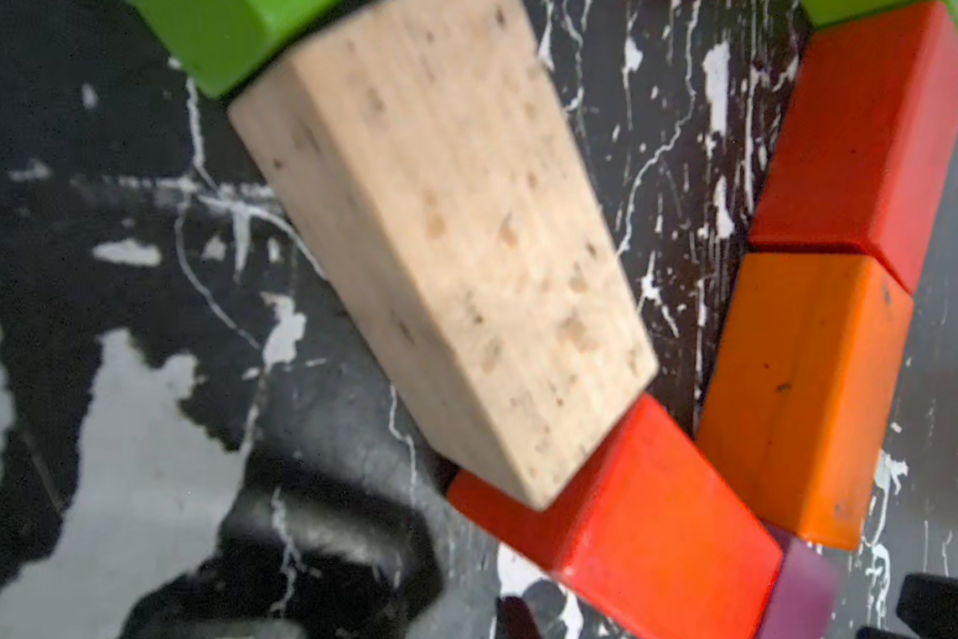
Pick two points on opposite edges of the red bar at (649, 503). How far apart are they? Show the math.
True size ≈ 2.9 cm
Edges: (581, 599), (693, 443)
Apparent size = sqrt((693 - 581)^2 + (599 - 443)^2) = 192 px
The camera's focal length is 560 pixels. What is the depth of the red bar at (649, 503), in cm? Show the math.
Distance from the camera = focal length * true size / apparent size = 560 * 2.9 / 192 = 8.5 cm
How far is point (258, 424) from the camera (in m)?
0.08
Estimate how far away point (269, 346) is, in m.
0.08
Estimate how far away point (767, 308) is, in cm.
13.5
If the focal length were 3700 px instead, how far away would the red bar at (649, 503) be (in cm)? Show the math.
Distance from the camera = focal length * true size / apparent size = 3700 * 2.9 / 192 = 55.9 cm
